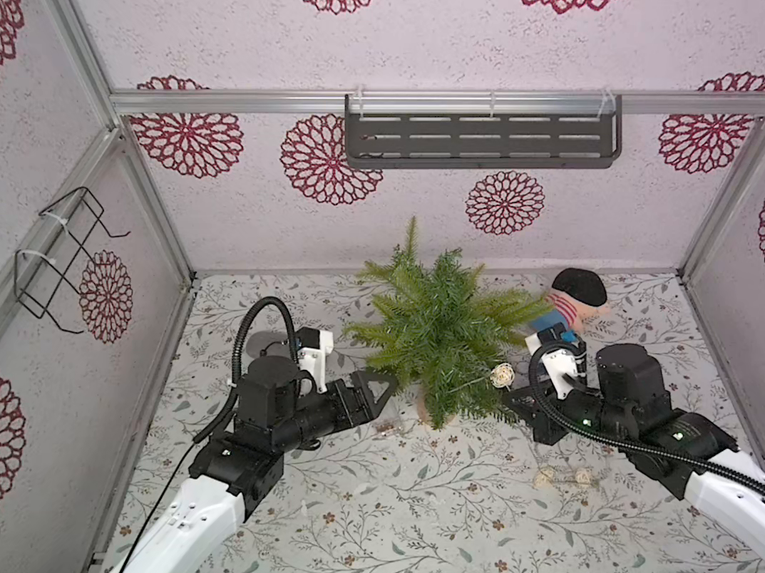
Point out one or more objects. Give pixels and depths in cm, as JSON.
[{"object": "small green christmas tree", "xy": [441, 332], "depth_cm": 76.9}]
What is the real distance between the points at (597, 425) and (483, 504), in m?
0.33
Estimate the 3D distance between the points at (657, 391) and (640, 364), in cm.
4.3
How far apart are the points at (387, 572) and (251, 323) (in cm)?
47.3
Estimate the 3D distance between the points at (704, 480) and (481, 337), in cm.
34.6
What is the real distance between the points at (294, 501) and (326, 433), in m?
0.28
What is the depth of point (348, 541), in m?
0.85
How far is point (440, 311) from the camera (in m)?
0.77
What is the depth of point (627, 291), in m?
1.21
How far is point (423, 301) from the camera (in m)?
0.74
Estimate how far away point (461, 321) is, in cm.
75.3
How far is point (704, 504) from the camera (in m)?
0.53
